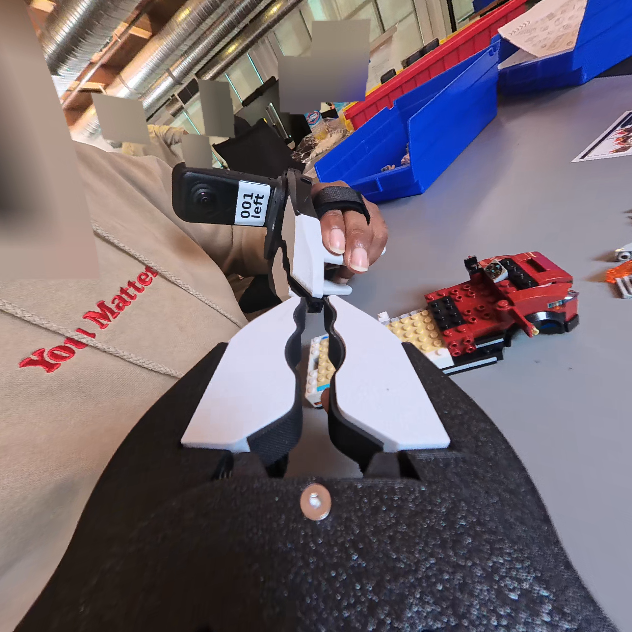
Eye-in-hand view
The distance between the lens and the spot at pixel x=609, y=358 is 5 in.
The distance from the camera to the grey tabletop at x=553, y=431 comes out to 5 in.
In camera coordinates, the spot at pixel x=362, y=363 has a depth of 3 in.
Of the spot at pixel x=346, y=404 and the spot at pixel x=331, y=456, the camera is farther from the spot at pixel x=331, y=456.
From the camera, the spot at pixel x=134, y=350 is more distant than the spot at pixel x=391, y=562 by 6 in.
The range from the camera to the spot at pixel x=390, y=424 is 3 in.
